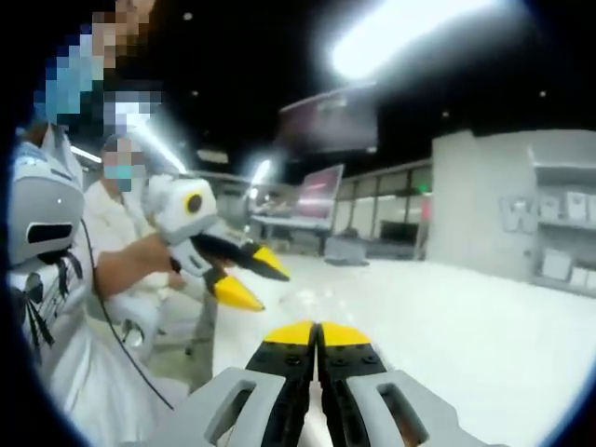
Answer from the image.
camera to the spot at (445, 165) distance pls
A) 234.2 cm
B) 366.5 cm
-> A
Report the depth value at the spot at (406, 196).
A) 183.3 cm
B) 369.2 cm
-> B
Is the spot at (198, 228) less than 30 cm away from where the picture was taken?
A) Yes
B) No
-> A
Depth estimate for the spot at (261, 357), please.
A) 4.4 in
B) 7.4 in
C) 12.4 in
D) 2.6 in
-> D
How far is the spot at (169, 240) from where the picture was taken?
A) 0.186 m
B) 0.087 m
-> A
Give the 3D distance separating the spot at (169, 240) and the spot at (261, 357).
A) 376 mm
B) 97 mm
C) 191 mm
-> C
